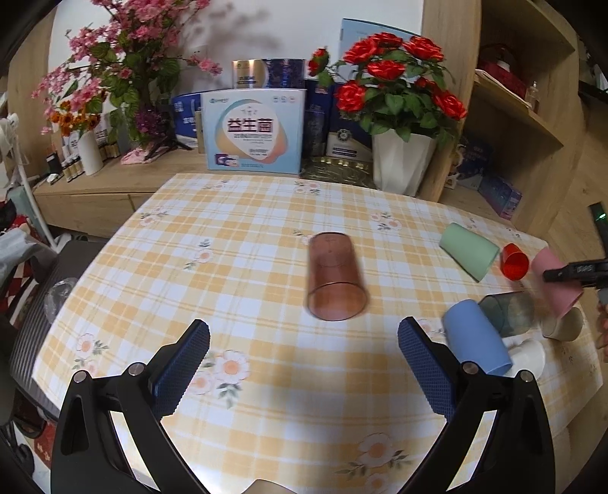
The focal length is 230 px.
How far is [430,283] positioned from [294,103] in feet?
1.608

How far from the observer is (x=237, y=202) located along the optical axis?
443 mm

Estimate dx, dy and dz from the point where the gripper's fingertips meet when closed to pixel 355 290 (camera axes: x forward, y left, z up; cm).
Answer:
(10.1, -5.4, -0.4)

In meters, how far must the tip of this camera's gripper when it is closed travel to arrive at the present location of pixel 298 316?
0.145

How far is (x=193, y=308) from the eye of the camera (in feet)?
0.859

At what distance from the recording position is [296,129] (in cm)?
53.0

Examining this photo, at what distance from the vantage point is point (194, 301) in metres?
0.269

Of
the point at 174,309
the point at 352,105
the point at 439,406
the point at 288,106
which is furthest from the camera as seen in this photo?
the point at 288,106

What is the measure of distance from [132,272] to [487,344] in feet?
1.556

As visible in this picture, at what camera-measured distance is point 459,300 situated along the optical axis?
29.8 cm

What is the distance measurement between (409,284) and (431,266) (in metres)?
0.071

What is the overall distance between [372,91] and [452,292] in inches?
15.13

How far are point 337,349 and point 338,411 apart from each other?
7.1 centimetres

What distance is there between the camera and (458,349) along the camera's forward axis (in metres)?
0.202

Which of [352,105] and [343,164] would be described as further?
[343,164]

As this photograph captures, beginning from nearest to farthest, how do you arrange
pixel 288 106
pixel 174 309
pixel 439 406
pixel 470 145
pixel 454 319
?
pixel 439 406, pixel 454 319, pixel 174 309, pixel 288 106, pixel 470 145

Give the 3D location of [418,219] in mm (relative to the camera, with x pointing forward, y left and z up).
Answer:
(455, -247, 70)

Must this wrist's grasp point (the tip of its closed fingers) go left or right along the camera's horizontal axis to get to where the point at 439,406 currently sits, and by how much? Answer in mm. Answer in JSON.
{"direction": "right", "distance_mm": 51}

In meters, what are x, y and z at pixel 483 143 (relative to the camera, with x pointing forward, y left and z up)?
(0.599, -0.671, 0.404)

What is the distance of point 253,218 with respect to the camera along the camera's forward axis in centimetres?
40.8

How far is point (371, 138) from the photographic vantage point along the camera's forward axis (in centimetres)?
68.5

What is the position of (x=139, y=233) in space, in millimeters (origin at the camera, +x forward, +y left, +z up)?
(356, 302, 35)

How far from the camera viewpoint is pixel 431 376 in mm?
72

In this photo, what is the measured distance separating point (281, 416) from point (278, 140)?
0.584m

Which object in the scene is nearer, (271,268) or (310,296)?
(310,296)

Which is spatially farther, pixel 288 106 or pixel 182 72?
pixel 182 72

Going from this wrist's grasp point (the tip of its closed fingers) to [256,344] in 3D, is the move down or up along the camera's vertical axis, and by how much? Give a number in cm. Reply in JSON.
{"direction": "down", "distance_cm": 6.5}
